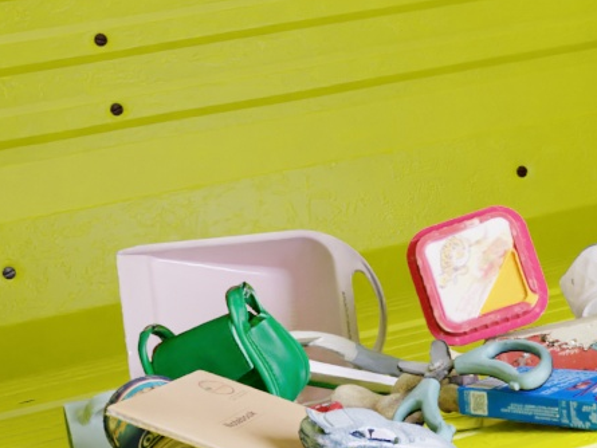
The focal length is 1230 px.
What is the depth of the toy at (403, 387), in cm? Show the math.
Endpoints: (330, 399), (450, 350)
Real size ≈ 11.7 cm
Apparent size = √((450 - 330)² + (399 - 350)²) = 130 px
Depth = focal length × real size / apparent size = 1230 × 11.7 / 130 = 110.7 cm
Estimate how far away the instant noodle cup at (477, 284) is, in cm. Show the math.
Endpoints: (418, 298), (538, 257)
Real size ≈ 12.1 cm
Apparent size = √((538 - 418)² + (298 - 257)²) = 127 px
Depth = focal length × real size / apparent size = 1230 × 12.1 / 127 = 117.2 cm
